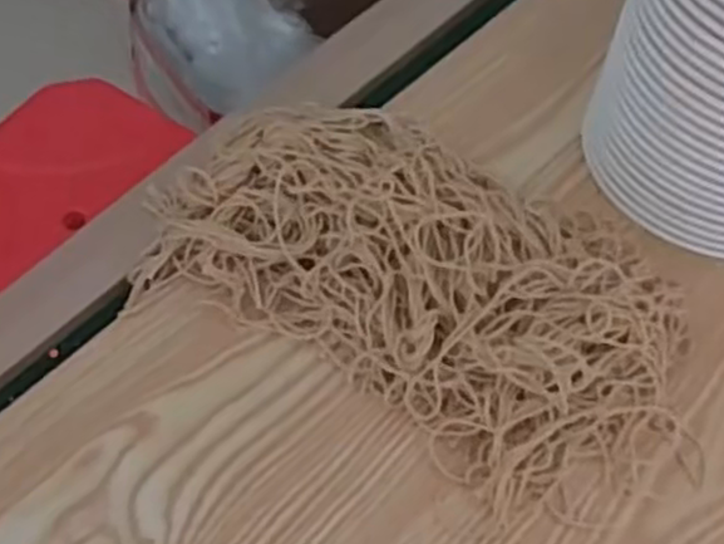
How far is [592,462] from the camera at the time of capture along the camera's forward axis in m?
0.484

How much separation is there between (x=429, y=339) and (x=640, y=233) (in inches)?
6.38

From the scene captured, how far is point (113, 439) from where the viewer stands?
478 mm

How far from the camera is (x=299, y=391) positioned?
19.53 inches

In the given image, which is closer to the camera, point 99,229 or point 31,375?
point 31,375

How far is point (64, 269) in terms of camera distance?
539 mm

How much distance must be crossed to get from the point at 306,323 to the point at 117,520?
0.478ft

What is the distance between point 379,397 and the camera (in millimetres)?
494

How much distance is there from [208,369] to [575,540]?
20.2 cm

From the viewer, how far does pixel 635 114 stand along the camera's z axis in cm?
55.7

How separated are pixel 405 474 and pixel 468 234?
0.130 metres

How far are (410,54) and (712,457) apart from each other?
321 millimetres

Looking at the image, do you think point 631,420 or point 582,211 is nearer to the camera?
point 631,420

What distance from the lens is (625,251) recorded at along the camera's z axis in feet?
1.755

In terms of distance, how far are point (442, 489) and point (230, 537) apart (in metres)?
0.107

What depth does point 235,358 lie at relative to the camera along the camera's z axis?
504 mm

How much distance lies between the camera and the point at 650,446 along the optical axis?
489 millimetres

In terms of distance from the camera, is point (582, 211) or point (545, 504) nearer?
point (545, 504)

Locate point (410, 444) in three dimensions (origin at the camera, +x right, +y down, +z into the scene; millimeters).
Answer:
(22, 87, 482)

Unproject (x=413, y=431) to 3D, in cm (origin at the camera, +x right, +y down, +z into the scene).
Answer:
(2.3, 8.1, 48.5)

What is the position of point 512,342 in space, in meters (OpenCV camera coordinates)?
(0.069, 0.033, 0.463)
